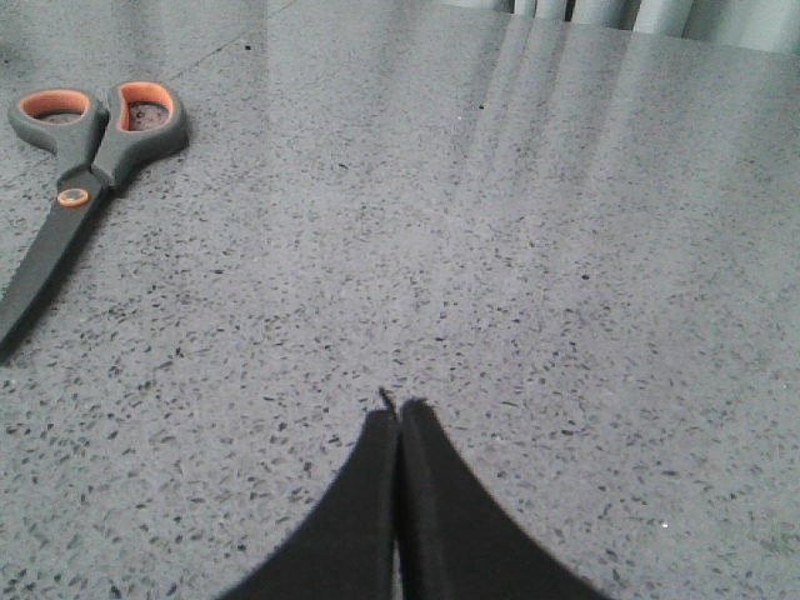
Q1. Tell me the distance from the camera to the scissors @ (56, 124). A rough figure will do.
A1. 28 cm.

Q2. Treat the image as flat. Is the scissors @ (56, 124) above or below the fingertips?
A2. Above.

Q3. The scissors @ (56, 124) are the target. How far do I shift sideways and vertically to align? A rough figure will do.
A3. Left 15 cm and up 4 cm.

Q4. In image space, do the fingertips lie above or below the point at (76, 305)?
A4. Below.

